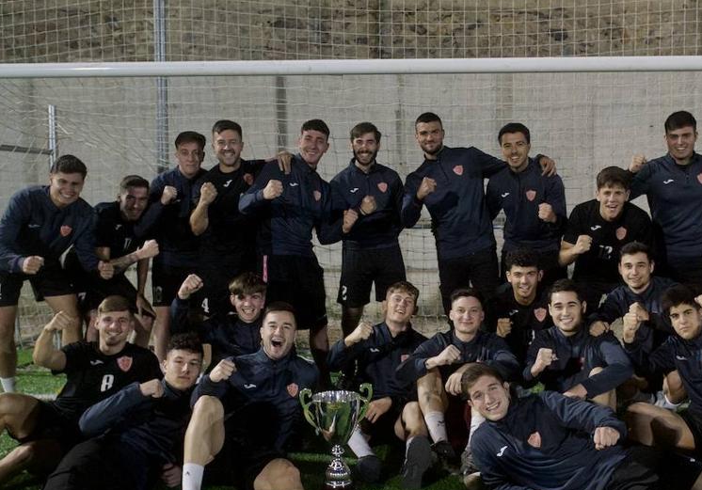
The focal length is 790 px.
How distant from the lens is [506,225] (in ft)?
17.4

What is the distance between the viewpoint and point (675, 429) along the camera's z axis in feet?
12.7

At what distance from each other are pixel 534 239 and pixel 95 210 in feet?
9.91

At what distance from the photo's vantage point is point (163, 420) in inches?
147

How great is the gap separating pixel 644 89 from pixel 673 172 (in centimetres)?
331

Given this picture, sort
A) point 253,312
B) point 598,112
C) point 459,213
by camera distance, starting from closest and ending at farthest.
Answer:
point 253,312 → point 459,213 → point 598,112

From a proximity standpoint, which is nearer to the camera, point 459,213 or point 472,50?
point 459,213

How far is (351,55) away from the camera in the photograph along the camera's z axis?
31.5 ft

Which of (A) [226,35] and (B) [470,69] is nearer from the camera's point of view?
(B) [470,69]

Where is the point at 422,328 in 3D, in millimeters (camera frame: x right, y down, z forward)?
(772, 896, 8399)

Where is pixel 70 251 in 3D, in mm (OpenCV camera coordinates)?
(-1960, 57, 5804)

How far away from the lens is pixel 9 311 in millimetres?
5729

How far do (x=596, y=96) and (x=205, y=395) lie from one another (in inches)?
234

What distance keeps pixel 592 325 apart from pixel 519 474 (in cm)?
125

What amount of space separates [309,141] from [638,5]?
17.4 feet

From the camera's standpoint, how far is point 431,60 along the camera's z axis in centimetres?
516

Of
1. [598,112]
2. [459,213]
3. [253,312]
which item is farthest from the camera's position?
[598,112]

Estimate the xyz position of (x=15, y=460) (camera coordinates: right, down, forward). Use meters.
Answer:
(-1.48, 0.96, 3.63)

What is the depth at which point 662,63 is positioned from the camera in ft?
16.1

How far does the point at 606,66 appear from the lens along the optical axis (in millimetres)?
4879

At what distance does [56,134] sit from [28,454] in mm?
4930

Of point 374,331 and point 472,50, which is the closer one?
point 374,331

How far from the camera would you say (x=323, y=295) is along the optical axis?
5.51 metres
